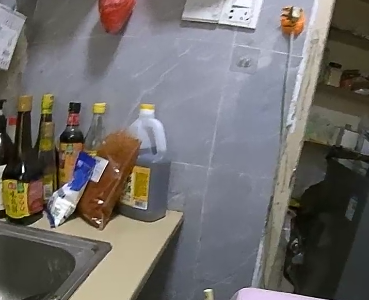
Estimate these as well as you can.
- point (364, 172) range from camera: 116.0 cm
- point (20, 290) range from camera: 57.4 cm
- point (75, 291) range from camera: 42.0 cm
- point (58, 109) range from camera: 81.3 cm
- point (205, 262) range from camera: 78.3 cm
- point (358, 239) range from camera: 101.9 cm
